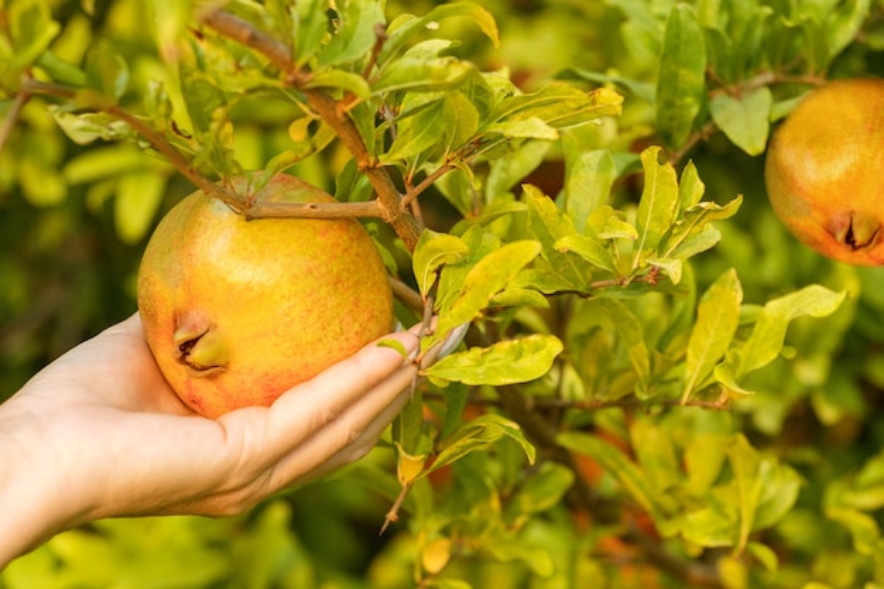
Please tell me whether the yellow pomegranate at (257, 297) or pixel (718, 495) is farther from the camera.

pixel (718, 495)

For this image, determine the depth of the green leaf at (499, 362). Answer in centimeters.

roughly 64.6 centimeters

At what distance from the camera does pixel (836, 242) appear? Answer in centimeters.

roughly 71.9 centimeters

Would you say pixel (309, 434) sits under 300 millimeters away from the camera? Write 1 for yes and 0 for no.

0

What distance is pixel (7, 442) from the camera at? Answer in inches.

roughly 25.7 inches

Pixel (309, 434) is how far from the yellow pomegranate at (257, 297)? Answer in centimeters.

roughly 6.1 centimeters

